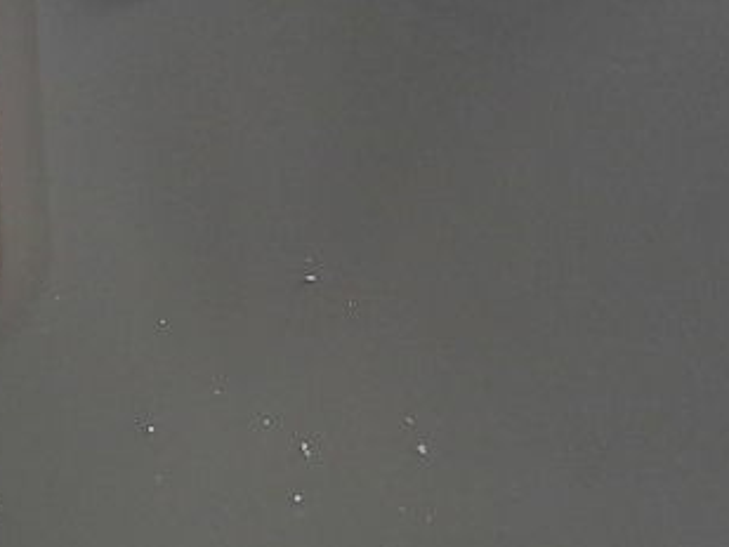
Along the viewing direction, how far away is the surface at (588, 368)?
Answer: 29.5 centimetres
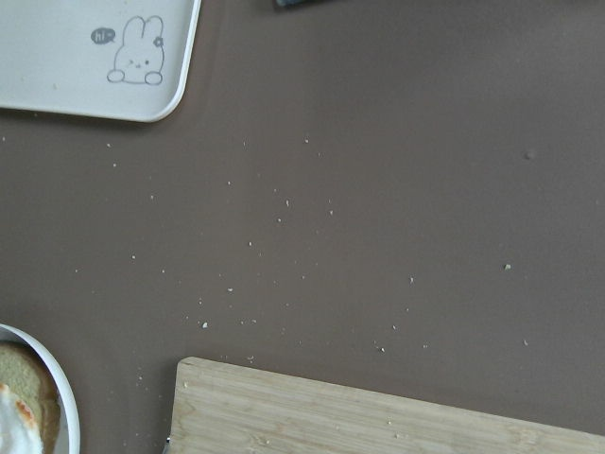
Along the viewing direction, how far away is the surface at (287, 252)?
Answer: 32.7 centimetres
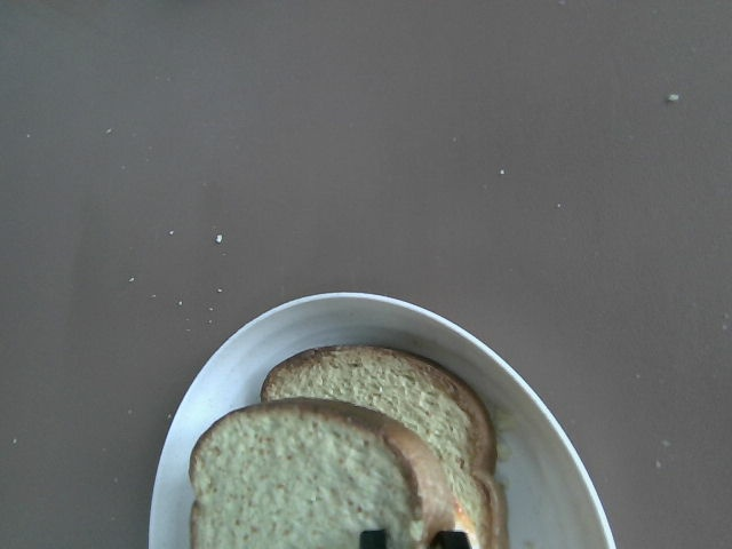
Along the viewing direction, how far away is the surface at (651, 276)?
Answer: 18.2 centimetres
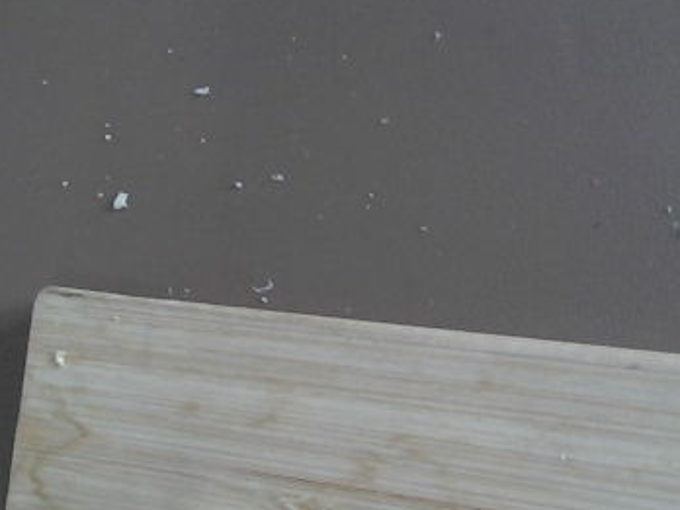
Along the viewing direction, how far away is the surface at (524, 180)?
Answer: 22.4 centimetres
